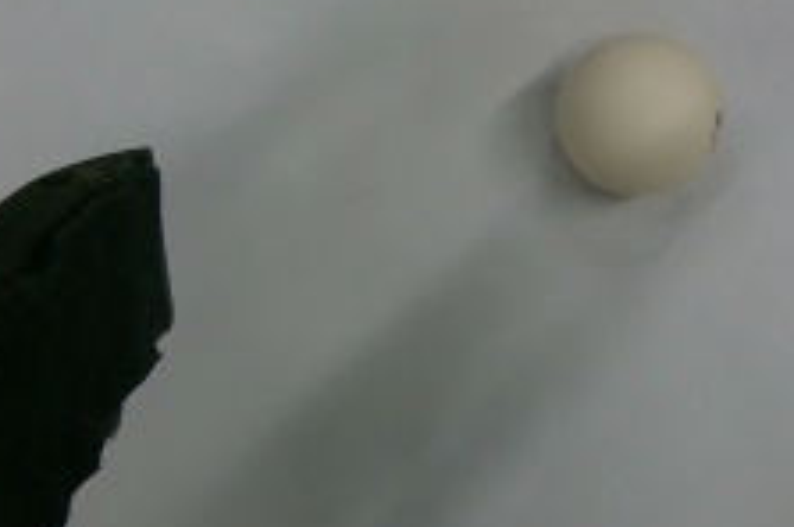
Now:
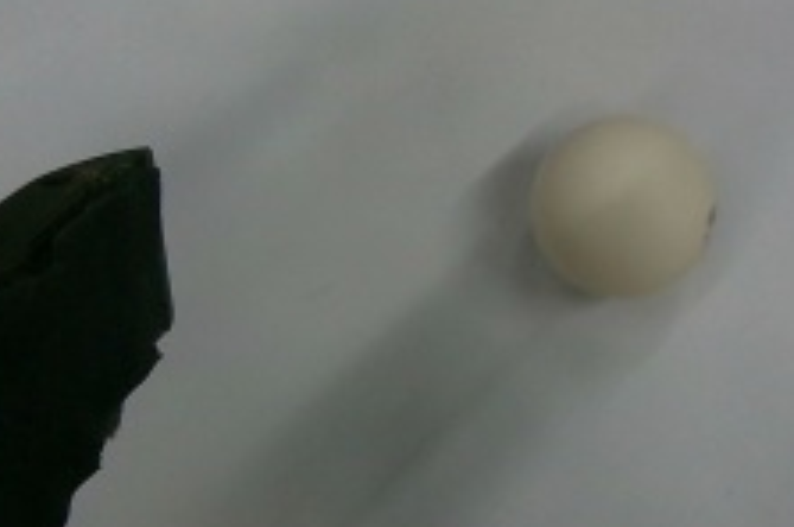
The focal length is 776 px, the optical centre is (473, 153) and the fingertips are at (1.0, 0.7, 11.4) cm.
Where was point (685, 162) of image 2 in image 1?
[696, 72]
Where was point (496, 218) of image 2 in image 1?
[523, 132]
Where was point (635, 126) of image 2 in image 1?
[652, 41]
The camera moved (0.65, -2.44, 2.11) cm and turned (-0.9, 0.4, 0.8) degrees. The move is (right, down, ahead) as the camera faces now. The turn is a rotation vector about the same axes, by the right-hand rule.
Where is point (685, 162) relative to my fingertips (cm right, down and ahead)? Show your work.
Same point in image 1: (696, 72)
Lens distortion: small
Without the rotation = (696, 72) rotated by (0.9, -0.4, -0.8) degrees = (689, 57)
Parallax in y = 57 - 162 = -105 px
Pixels from centre = 57 - 153 = -96 px
Depth = (focal length · move down - pixels from centre · move ahead) / parallax = (776 · (-2.44) - (-96) · 2.11) / (-105) = (-1893.44 - (-202.56)) / (-105) = -1690.88 / (-105) = 16.1 cm
Right of the camera = (x - centre x) · depth / focal length = (685 - 473) · 16.1 / 776 = 4.4 cm
Down from the camera = (y - centre y) · depth / focal length = (162 - 153) · 16.1 / 776 = 0.2 cm
From the fingertips = (right, down, depth) - fingertips = (4.4, 0.2, 16.1) - (1.0, 0.7, 11.4) = (3.4, -0.5, 4.7) cm
Between the fingers? no
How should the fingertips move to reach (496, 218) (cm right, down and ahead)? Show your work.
Same point in image 1: (523, 132)
Lens distortion: small
Without the rotation = (523, 132) rotated by (0.9, -0.4, -0.8) degrees = (517, 119)
Parallax in y = 119 - 218 = -99 px
Pixels from centre = 119 - 153 = -34 px
Depth = (focal length · move down - pixels from centre · move ahead) / parallax = (776 · (-2.44) - (-34) · 2.11) / (-99) = (-1893.44 - (-71.74)) / (-99) = -1821.7 / (-99) = 18.4 cm
Right of the camera = (x - centre x) · depth / focal length = (496 - 473) · 18.4 / 776 = 0.5 cm
Down from the camera = (y - centre y) · depth / focal length = (218 - 153) · 18.4 / 776 = 1.5 cm
From the fingertips = (right, down, depth) - fingertips = (0.5, 1.5, 18.4) - (1.0, 0.7, 11.4) = (-0.5, 0.8, 7.0) cm
Between the fingers? no
